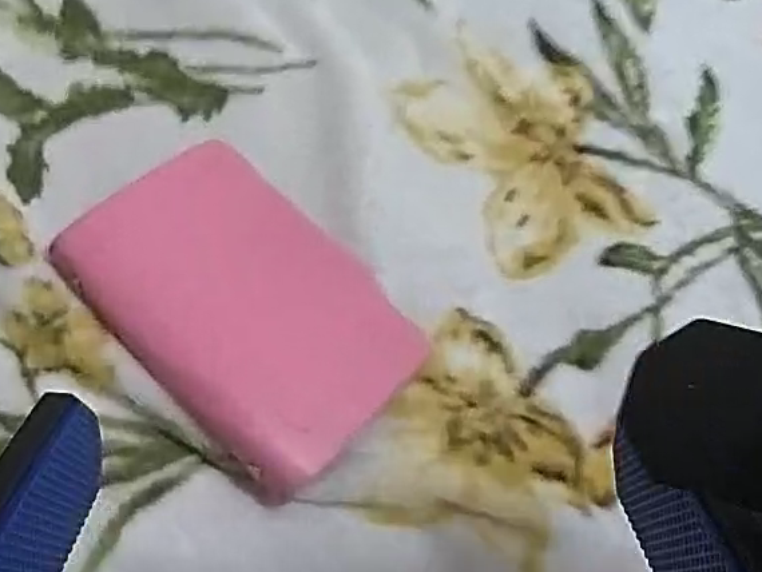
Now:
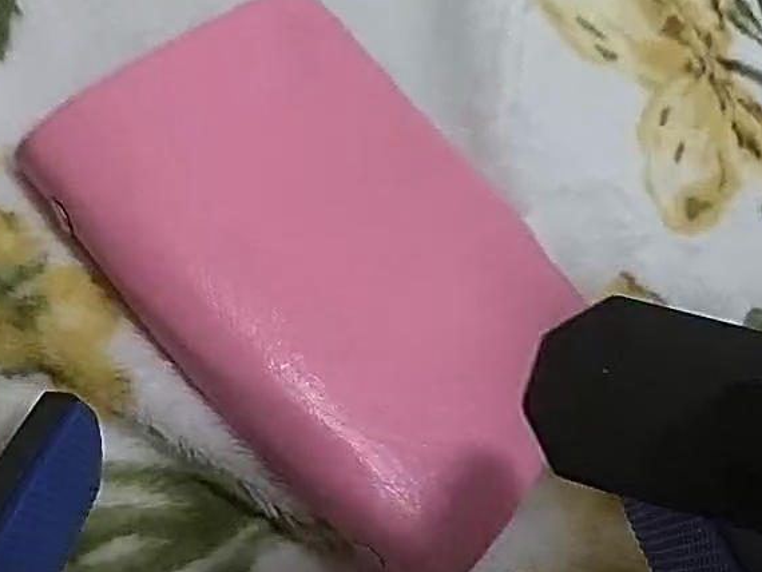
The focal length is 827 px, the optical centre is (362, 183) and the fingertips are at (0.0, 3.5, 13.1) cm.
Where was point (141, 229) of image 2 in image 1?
[123, 288]
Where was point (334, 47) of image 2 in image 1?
[242, 174]
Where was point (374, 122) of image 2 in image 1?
[264, 220]
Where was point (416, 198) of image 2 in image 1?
[290, 264]
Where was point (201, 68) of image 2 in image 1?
[153, 196]
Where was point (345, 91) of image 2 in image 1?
[245, 202]
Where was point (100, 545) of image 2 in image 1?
[98, 461]
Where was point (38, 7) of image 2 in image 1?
[58, 163]
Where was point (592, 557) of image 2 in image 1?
[424, 491]
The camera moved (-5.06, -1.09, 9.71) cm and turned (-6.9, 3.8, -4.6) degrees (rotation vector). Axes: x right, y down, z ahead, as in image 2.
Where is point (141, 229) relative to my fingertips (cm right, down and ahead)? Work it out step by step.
In image 1: (123, 288)
Lens distortion: too large to triangulate
Depth: about 12.6 cm
Right of the camera = (x - centre x) * depth / focal length = (141 - 362) * 12.6 / 827 = -3.4 cm
Down from the camera = (y - centre y) * depth / focal length = (229 - 183) * 12.6 / 827 = 0.7 cm
From the fingertips = (right, down, depth) - fingertips = (-3.4, 0.7, 12.6) - (0.0, 3.5, 13.1) = (-3.4, -2.8, -0.5) cm
Between the fingers? no
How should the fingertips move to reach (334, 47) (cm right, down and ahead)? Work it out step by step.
In image 1: (242, 174)
Lens distortion: small
With the camera's turn undone = (242, 174) rotated by (6.9, -3.8, 4.6) degrees = (189, 61)
Shift in x = 189 - 334 = -145 px
Pixels from centre = 189 - 362 = -173 px
Depth = (focal length * move right - pixels from centre * move ahead) / shift = (827 * (-5.06) - (-173) * 9.71) / (-145) = (-4184.62 - (-1679.83)) / (-145) = -2504.79 / (-145) = 17.3 cm
Right of the camera = (x - centre x) * depth / focal length = (334 - 362) * 17.3 / 827 = -0.6 cm
Down from the camera = (y - centre y) * depth / focal length = (47 - 183) * 17.3 / 827 = -2.8 cm
From the fingertips = (right, down, depth) - fingertips = (-0.6, -2.8, 17.3) - (0.0, 3.5, 13.1) = (-0.6, -6.3, 4.2) cm
Between the fingers? no
